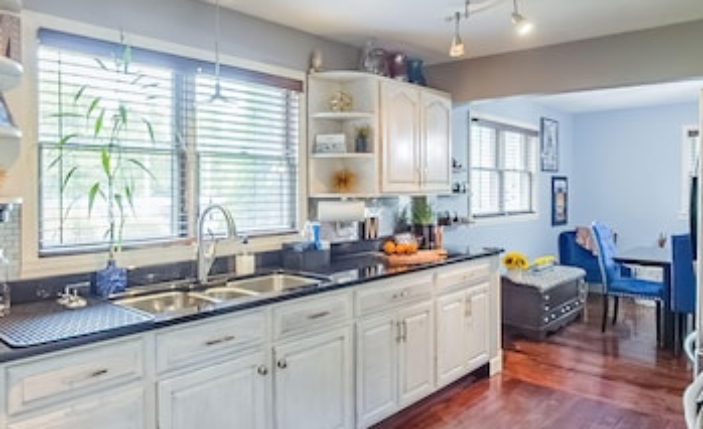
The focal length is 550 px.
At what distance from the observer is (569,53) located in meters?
3.67

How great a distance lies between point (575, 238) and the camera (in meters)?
5.75

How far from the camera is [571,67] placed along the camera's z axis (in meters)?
3.67

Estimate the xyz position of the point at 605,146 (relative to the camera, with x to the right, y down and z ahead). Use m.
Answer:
(3.22, -0.88, 7.02)

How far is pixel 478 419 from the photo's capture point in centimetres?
325

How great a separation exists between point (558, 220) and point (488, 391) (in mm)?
3835

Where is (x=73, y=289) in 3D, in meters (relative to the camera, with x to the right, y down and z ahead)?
(-1.21, 0.32, 2.35)

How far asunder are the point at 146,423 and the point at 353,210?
189 cm

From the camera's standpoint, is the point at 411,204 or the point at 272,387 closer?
the point at 272,387

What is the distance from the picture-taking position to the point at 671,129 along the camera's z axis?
21.3ft

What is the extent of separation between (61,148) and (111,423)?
120cm

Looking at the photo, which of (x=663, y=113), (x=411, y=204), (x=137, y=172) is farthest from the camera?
(x=663, y=113)

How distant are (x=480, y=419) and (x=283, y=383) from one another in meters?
1.40

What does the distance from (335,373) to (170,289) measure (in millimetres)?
896

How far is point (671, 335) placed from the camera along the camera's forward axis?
463 cm

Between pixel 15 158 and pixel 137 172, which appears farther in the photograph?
pixel 137 172

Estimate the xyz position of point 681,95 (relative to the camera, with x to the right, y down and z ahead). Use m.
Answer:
(3.56, -1.29, 5.96)

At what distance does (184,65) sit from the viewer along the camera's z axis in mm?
2760

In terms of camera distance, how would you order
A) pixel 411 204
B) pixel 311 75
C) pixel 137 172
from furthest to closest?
pixel 411 204 → pixel 311 75 → pixel 137 172

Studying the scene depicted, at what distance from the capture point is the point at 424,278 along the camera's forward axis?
10.8 feet

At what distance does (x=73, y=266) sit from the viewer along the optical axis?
2362 mm

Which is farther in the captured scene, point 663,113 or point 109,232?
point 663,113

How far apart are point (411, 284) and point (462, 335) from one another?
68cm
